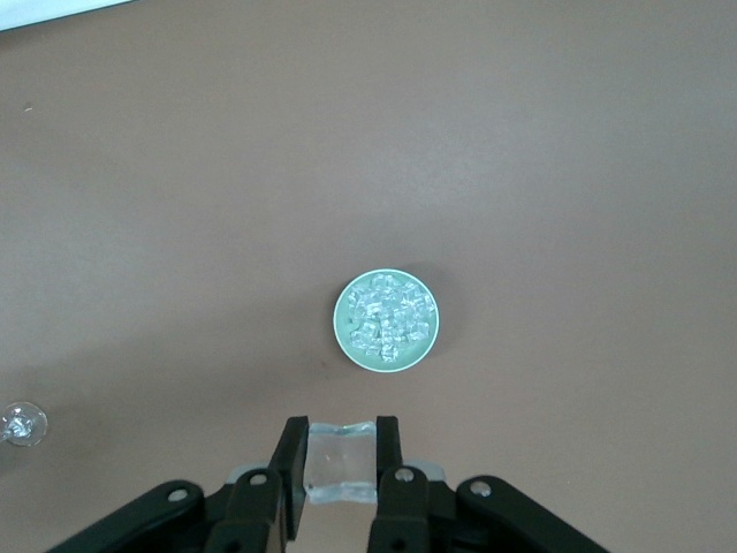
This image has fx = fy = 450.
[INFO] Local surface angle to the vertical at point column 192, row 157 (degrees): 90 degrees
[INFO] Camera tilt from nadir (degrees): 7 degrees
